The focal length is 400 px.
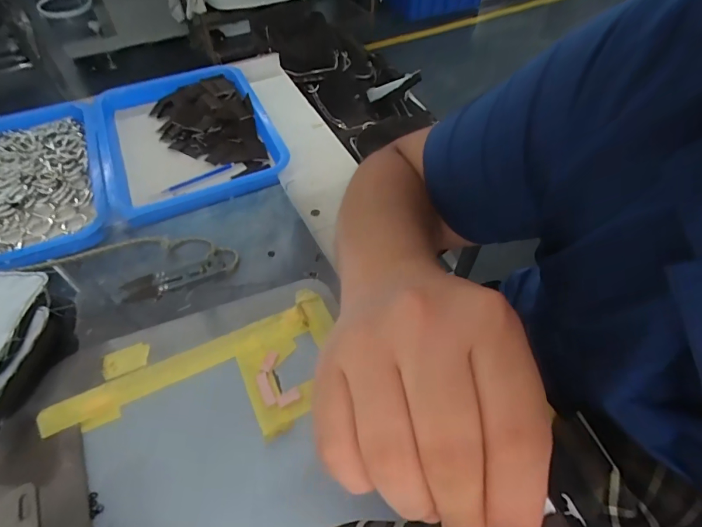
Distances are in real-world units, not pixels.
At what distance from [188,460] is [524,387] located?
0.921ft

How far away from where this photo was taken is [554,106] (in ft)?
0.829

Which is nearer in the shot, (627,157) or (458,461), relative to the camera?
(458,461)

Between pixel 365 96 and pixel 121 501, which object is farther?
pixel 365 96

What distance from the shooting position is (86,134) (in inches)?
21.58

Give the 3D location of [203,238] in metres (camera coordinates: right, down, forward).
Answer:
(-0.164, -0.028, 0.444)

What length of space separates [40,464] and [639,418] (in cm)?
45.8

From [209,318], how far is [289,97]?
0.413 metres

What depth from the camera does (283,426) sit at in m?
0.328

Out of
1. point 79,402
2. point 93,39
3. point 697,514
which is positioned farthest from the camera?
point 93,39

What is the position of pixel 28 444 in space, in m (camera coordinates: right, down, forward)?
(-0.261, 0.146, 0.323)

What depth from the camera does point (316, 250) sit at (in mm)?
447

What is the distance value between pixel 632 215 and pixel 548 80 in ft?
0.329

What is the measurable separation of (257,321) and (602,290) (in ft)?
0.949

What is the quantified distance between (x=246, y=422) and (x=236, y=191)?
0.904 ft

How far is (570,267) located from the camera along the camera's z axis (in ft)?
0.965

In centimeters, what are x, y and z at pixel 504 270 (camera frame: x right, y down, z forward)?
(22.4, 1.1, 58.2)

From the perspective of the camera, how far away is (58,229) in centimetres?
47.2

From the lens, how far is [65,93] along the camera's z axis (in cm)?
194.4

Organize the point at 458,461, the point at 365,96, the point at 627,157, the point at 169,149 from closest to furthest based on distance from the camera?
1. the point at 458,461
2. the point at 627,157
3. the point at 169,149
4. the point at 365,96

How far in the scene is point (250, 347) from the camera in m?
0.373

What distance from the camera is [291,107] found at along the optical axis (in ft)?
2.049
